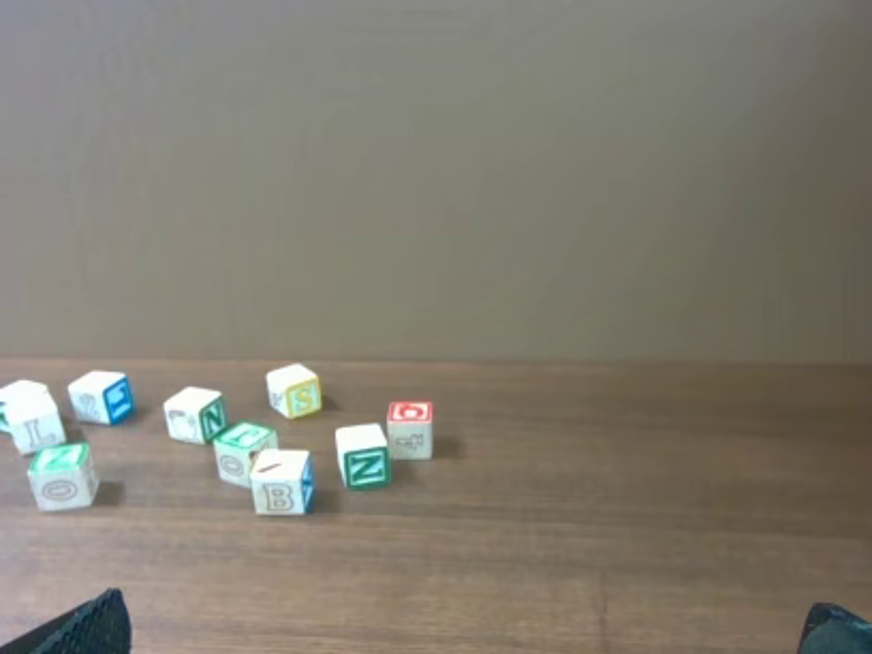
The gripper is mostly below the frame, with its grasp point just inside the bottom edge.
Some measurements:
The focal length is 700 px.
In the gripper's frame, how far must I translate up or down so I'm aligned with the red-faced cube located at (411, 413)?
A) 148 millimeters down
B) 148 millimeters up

A)

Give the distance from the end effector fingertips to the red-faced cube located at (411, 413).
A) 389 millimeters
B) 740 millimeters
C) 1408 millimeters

A)

